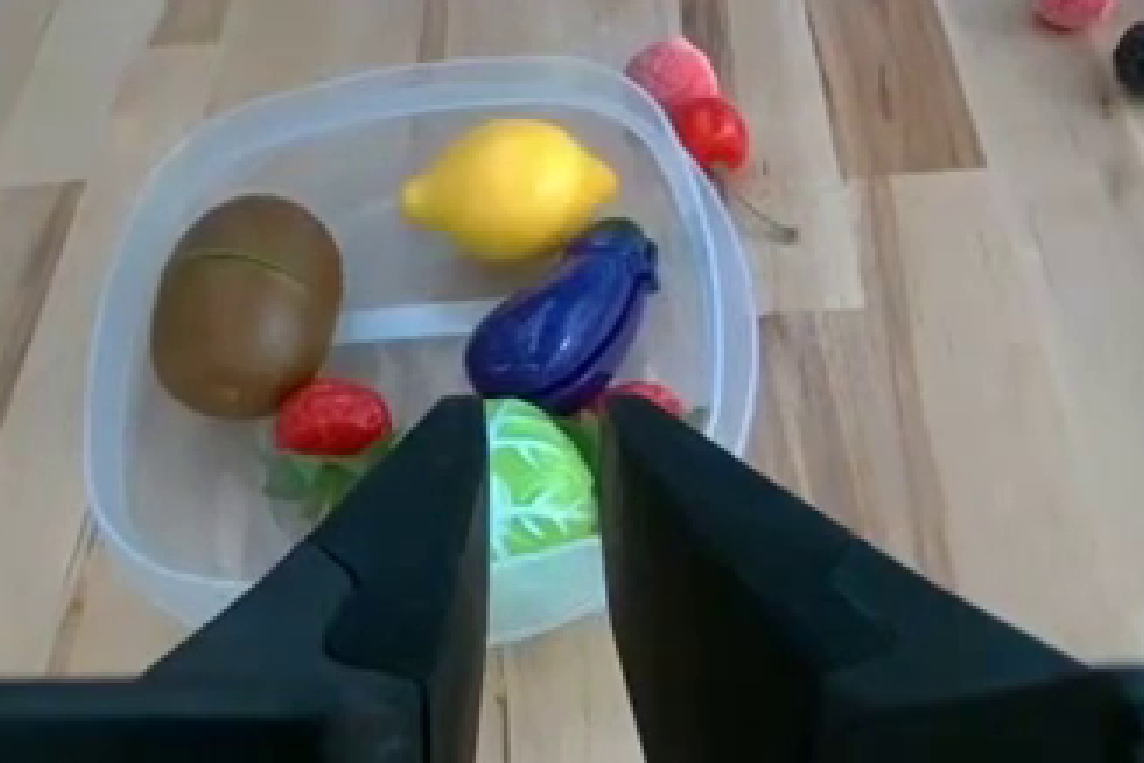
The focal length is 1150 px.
1. With pixel x increasing to the right, is the brown kiwi at <253, 274>'s x-coordinate minus the image centre's x negative or positive? Return JSON.
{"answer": "negative"}
2. If the wrist turned the camera toward the strawberry at <337, 421>, would it be turning right or left? Return JSON.
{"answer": "left"}
